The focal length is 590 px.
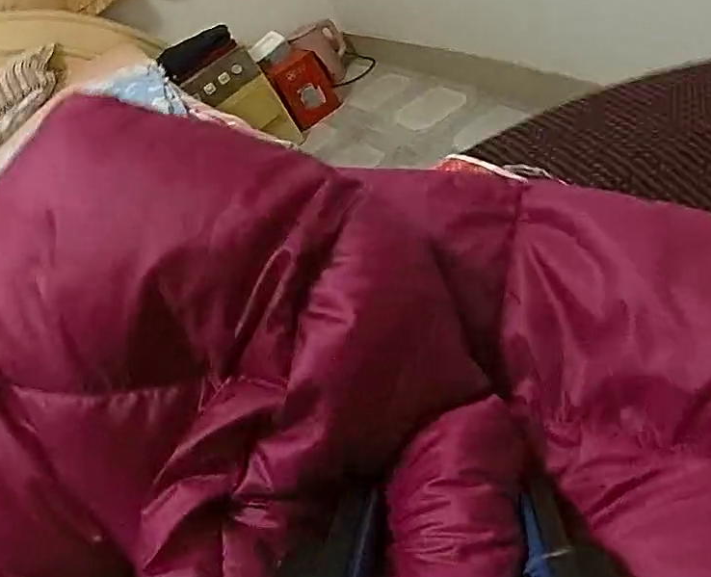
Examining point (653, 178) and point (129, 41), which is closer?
point (653, 178)

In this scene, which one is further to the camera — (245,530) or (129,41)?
(129,41)

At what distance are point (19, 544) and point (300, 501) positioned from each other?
0.072 metres

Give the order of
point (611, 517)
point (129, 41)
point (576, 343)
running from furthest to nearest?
point (129, 41) → point (576, 343) → point (611, 517)

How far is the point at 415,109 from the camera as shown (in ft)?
5.405

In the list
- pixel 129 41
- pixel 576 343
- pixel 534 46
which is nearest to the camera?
pixel 576 343

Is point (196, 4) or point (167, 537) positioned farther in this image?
point (196, 4)

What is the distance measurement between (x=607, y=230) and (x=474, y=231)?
31mm

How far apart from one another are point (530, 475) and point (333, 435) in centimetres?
3.9

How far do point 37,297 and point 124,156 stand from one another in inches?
1.40

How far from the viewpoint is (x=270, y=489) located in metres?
0.107

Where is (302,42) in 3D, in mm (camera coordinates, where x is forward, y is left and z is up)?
(1837, 192, 800)

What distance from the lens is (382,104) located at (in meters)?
1.762

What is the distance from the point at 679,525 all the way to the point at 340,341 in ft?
0.226

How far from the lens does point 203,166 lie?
115 mm

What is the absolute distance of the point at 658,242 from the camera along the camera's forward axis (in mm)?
118

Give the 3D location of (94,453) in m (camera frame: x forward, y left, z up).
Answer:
(0.119, 0.058, -0.034)

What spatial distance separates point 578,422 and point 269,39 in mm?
1894

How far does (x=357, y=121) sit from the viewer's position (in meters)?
1.750

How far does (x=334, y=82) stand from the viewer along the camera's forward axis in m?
1.883

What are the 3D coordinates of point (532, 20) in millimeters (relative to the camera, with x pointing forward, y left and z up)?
(1146, -354, 579)

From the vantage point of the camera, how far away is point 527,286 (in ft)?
0.415

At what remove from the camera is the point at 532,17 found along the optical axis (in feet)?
3.746
